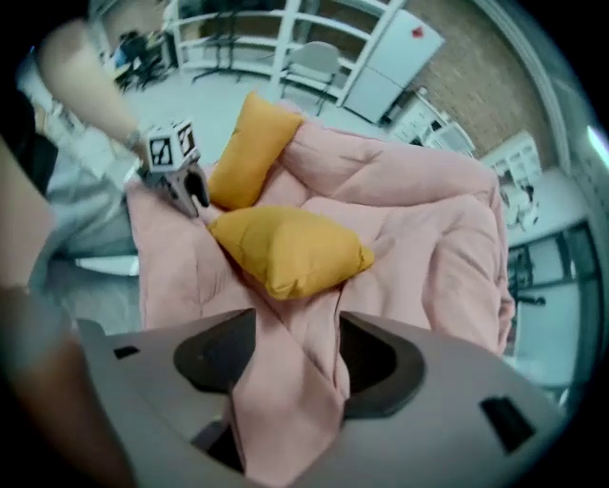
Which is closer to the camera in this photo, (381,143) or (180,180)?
(180,180)

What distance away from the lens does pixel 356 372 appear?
66mm

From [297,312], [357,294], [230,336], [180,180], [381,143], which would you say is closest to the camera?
[230,336]

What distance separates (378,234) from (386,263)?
4.83 inches

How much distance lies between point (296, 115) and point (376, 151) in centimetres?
27.1

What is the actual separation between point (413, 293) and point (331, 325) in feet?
0.308

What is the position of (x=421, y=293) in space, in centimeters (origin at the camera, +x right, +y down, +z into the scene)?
(11.8, 4.7, 10.8)

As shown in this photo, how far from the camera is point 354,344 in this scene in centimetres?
6.8

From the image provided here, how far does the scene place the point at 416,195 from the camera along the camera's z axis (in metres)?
0.243

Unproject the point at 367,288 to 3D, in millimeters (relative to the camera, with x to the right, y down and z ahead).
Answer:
(82, 52, 153)

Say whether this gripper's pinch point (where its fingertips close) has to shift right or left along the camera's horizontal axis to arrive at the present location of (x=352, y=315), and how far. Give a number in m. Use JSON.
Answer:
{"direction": "right", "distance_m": 0.041}

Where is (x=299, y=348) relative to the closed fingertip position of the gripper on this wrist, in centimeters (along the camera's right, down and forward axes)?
(1.0, 7.2, 4.2)

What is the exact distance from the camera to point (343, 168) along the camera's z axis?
0.373m

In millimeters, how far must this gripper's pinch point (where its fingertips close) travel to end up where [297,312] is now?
93

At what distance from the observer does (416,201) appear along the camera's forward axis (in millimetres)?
247

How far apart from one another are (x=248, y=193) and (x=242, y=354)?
1.468 feet

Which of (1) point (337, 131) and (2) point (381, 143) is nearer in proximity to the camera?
(2) point (381, 143)

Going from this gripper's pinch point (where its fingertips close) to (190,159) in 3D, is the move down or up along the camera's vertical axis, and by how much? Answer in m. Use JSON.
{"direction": "up", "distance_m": 0.224}

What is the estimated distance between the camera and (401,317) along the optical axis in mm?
104

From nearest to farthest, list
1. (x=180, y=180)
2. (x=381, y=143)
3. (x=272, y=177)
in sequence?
(x=180, y=180)
(x=381, y=143)
(x=272, y=177)

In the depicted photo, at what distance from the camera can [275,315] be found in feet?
0.659

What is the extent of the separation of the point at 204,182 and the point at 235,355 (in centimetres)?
37.7

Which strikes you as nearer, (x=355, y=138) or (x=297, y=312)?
(x=297, y=312)

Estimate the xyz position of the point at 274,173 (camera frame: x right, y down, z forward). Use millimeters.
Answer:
(-82, -253, 491)

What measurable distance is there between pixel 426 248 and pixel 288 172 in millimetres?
480

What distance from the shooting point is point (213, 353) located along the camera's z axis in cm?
4.7

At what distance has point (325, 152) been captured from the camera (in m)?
0.378
